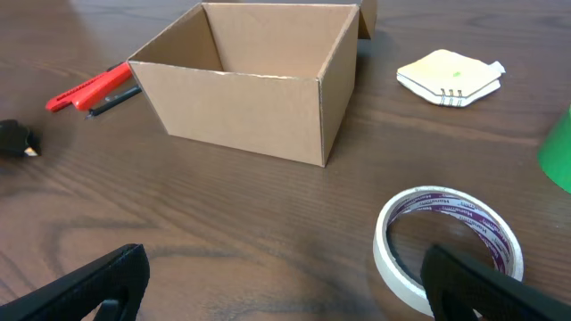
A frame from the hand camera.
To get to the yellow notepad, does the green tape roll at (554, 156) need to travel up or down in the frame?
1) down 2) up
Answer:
2) up
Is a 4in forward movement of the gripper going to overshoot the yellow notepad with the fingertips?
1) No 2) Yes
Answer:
1) No
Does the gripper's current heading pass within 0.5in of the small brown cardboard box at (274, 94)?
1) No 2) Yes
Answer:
1) No
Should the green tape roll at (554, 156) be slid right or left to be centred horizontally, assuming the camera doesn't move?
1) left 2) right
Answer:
1) left
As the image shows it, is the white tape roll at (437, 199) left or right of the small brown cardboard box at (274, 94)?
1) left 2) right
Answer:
2) right
